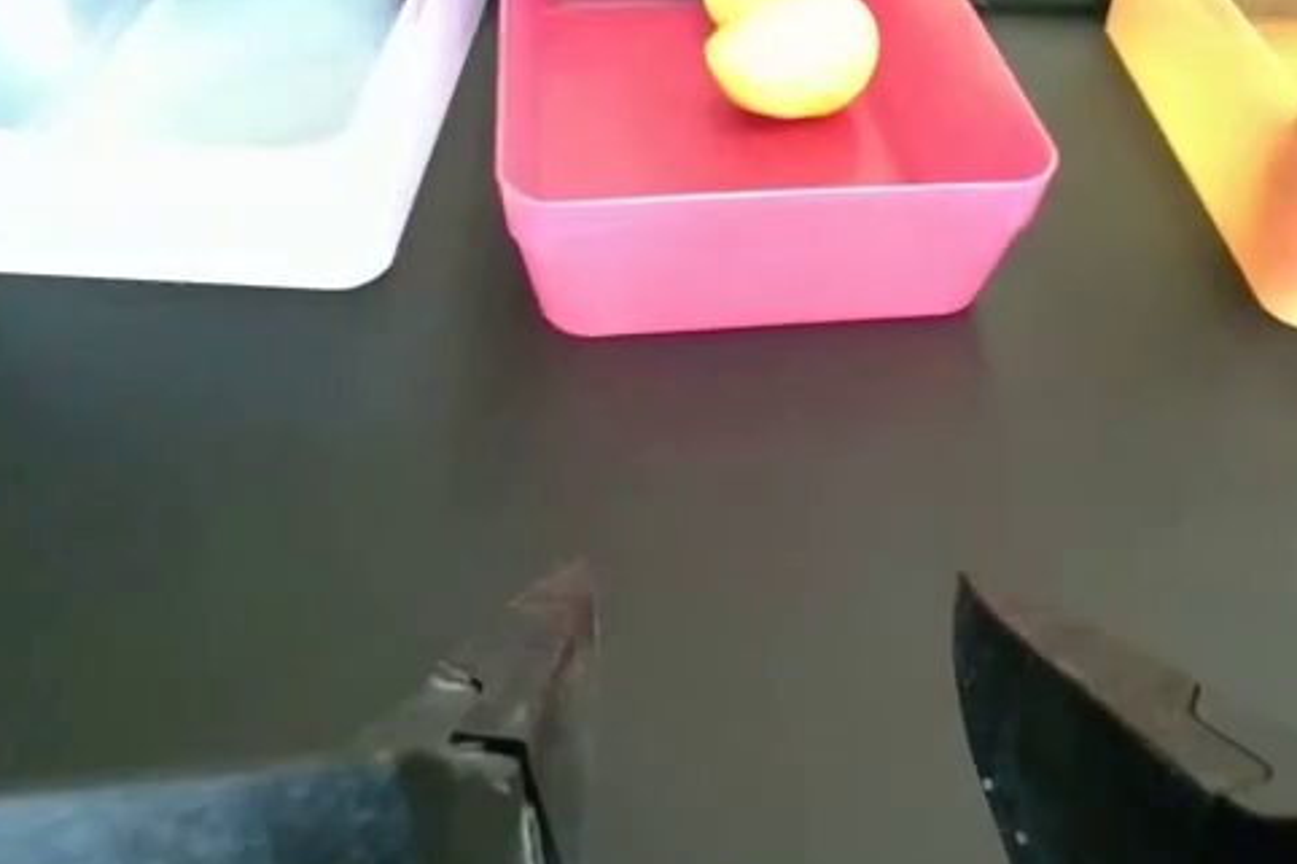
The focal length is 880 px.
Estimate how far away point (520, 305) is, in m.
0.34
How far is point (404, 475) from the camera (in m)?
0.29
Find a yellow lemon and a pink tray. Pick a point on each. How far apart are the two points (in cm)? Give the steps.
Yellow lemon: at (792, 55), depth ~ 38.0 cm
Pink tray: at (703, 216), depth ~ 28.4 cm
Gap across the image ~ 10.5 cm
Depth gap = 38.0 - 28.4 = 9.6 cm
Total distance = sqrt(gap across the image**2 + depth gap**2) = sqrt(10.5**2 + 9.6**2) = 14.2 cm
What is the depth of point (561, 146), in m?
0.40
